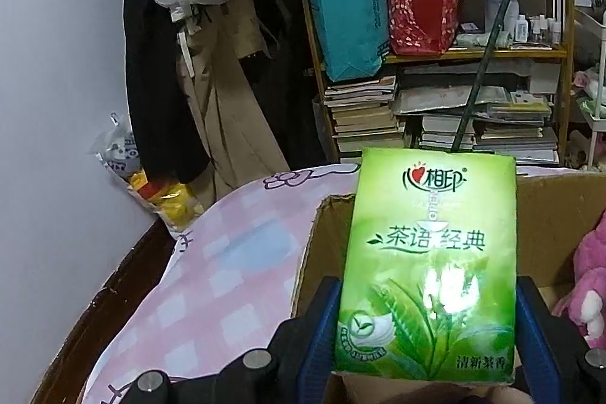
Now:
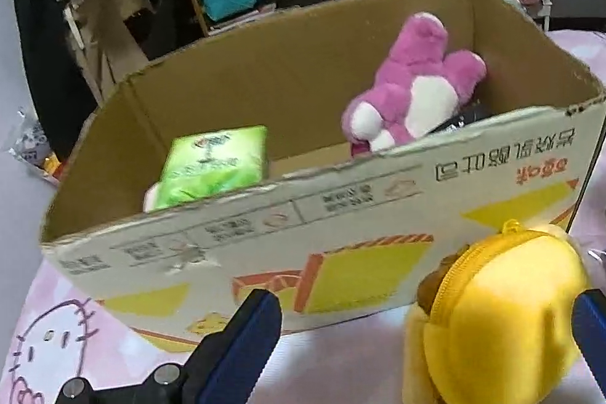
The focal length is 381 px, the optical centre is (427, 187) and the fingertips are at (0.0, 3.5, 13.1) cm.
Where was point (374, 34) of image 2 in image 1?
[583, 208]
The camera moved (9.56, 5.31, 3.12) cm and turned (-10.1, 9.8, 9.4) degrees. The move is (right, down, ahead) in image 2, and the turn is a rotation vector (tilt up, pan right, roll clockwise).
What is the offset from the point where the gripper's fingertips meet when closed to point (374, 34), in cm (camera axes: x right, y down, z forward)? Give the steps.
Same point in image 1: (583, 208)
Lens distortion: too large to triangulate
Depth by eye ≈ 22.6 cm
Right of the camera ≈ -3.3 cm
Down from the camera ≈ -9.7 cm
From the fingertips = (right, down, depth) − fingertips = (-3.3, -9.7, 22.6) − (0.0, 3.5, 13.1) = (-3.3, -13.2, 9.5) cm
Would the fingertips close on that exact spot? no
